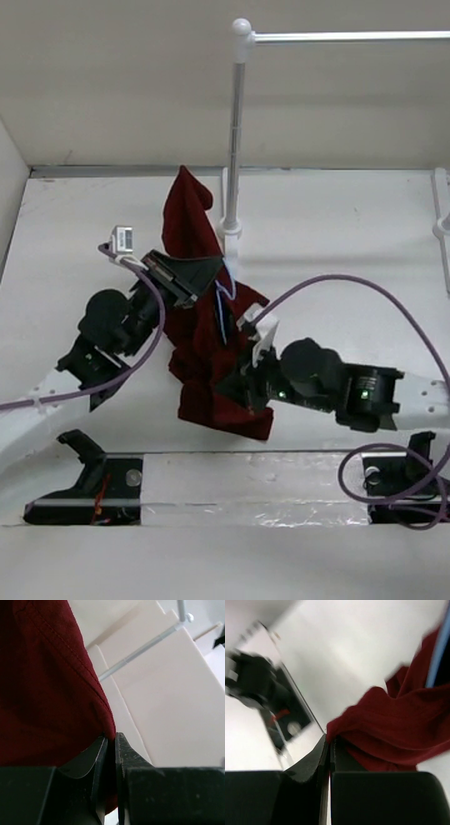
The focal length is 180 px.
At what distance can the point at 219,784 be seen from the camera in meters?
0.031

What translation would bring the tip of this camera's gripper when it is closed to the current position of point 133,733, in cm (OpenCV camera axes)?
(9.4, 7.7, 66.7)

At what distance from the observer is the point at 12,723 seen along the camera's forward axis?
16.1cm

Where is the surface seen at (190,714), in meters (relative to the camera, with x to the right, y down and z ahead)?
(0.317, 0.010, 0.727)

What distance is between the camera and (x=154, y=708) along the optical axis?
78.9 centimetres

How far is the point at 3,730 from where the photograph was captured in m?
0.162

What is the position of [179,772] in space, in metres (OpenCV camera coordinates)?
(0.012, 0.011, 0.032)

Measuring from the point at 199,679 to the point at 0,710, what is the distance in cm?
72.5

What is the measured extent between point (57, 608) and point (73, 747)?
0.107 metres

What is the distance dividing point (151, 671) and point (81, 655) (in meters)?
0.708

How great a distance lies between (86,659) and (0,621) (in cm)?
8.7

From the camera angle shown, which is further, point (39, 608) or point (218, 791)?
point (39, 608)

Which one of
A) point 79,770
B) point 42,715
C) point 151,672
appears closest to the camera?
point 79,770

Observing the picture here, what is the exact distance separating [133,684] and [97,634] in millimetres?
294

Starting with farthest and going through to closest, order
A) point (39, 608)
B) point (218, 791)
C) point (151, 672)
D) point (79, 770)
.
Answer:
point (151, 672) → point (39, 608) → point (79, 770) → point (218, 791)

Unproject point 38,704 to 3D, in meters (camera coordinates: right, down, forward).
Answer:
(-0.062, -0.007, 0.155)

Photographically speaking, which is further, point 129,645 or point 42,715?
point 129,645

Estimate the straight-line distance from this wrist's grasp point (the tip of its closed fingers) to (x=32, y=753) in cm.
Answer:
7.2

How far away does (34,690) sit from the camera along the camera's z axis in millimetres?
154

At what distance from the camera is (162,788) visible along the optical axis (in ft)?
0.101

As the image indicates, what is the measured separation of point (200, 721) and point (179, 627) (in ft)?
1.186

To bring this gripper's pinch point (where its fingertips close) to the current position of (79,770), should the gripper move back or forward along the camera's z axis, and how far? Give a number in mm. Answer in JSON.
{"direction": "back", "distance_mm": 78}

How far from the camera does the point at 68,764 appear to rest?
8.2cm

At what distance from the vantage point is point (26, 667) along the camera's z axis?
153 mm

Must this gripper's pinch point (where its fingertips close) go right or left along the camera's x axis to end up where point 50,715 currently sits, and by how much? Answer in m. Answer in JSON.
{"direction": "left", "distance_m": 0.051}

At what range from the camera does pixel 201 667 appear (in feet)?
2.353

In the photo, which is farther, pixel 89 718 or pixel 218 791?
pixel 89 718
